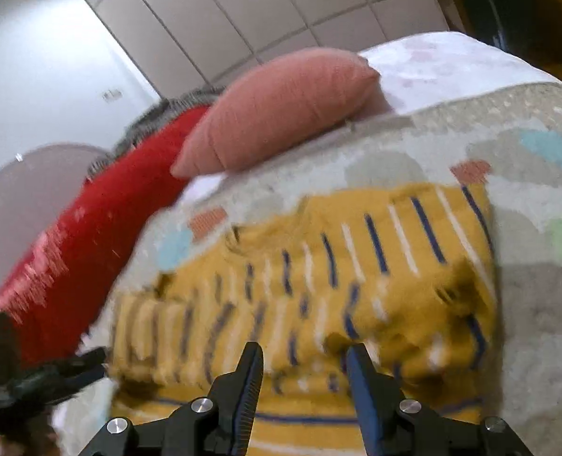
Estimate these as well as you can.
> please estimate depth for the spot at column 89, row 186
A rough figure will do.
0.66 metres
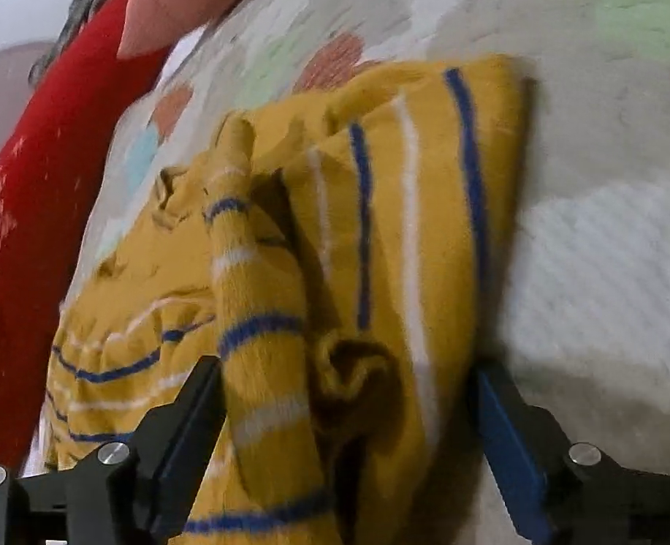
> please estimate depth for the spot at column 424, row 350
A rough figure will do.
0.11 metres
